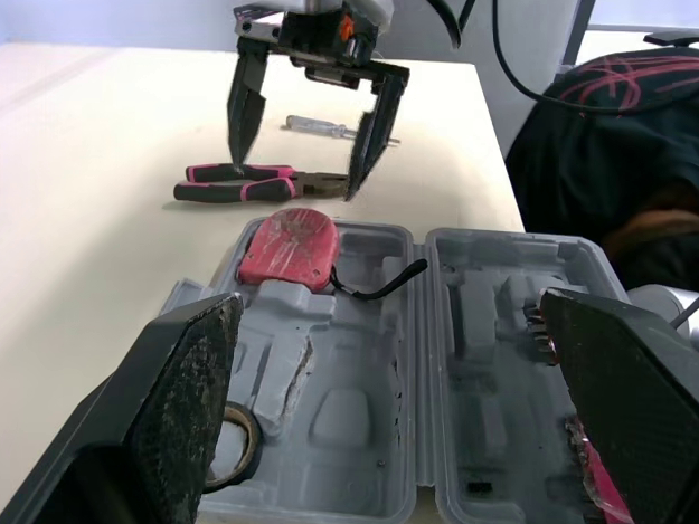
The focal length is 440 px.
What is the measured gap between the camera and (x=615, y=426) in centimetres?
7.5

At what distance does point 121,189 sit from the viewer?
374mm

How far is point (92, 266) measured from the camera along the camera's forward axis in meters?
0.30

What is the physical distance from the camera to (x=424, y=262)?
0.884 feet

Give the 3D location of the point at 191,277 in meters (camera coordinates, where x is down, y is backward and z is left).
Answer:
(0.010, -0.289, 0.103)

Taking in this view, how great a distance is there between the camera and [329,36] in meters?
0.23

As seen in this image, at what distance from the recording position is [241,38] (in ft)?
0.80

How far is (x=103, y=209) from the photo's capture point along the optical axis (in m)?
0.35

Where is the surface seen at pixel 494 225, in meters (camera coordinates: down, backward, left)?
(-0.028, -0.336, -0.112)

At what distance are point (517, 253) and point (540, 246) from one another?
16 millimetres

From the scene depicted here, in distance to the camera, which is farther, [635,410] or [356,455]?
[356,455]

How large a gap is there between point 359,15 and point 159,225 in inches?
8.33

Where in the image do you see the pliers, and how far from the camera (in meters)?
[249, 183], 0.361 meters

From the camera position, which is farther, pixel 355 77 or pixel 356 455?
pixel 355 77

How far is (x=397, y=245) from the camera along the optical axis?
0.30 m

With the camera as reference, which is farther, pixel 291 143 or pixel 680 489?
pixel 291 143

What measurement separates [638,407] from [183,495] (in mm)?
72

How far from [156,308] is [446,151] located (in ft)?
0.99
